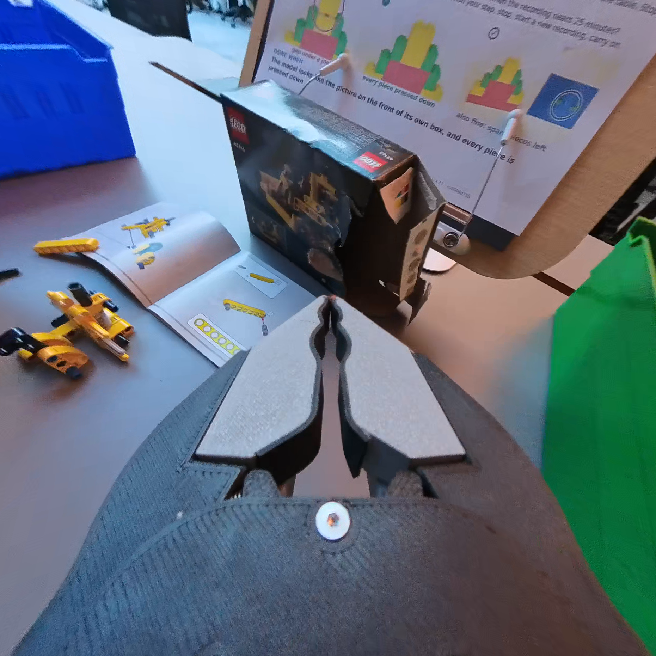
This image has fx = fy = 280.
What's the distance from my viewpoint to the spot at pixel x=494, y=227? Seen from the camera, the spot at pixel x=494, y=227 lies at a depth of 22.0 centimeters.
Say the depth of the spot at pixel x=463, y=8. The camera sees the spot at pixel x=463, y=8 at a depth of 19.6 centimeters.
Which object has the greater depth, the spot at pixel x=133, y=165 or the spot at pixel x=339, y=473? Between the spot at pixel x=133, y=165 and the spot at pixel x=339, y=473, the greater distance from the camera belongs to the spot at pixel x=133, y=165.
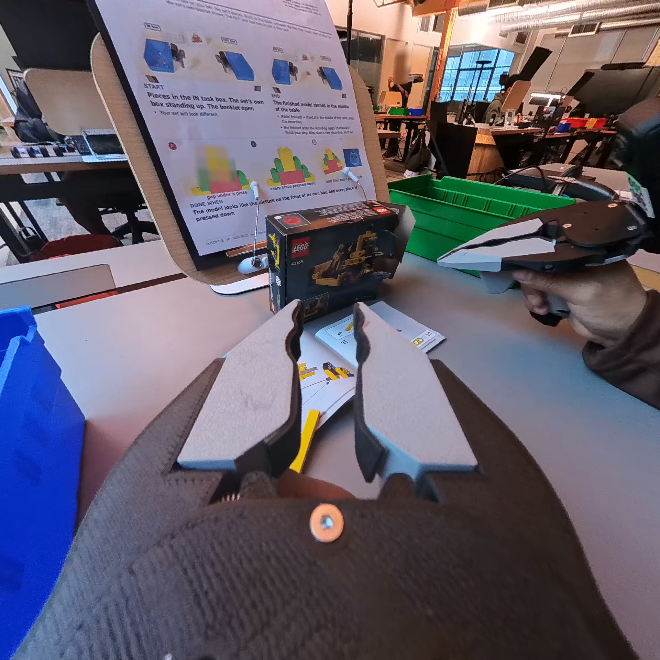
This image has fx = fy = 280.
What's the distance from my viewpoint to the spot at pixel x=526, y=438? Seen from the camera, the spot at pixel x=526, y=438 lies at a depth of 23.3 centimeters.
Say the depth of the spot at pixel x=342, y=559. The camera sees the spot at pixel x=342, y=559 at a depth of 4.5 centimeters.
Which object has the greater depth, the spot at pixel x=83, y=262 or the spot at pixel x=96, y=334? Between the spot at pixel x=83, y=262 and the spot at pixel x=96, y=334, the greater distance from the camera belongs to the spot at pixel x=83, y=262.
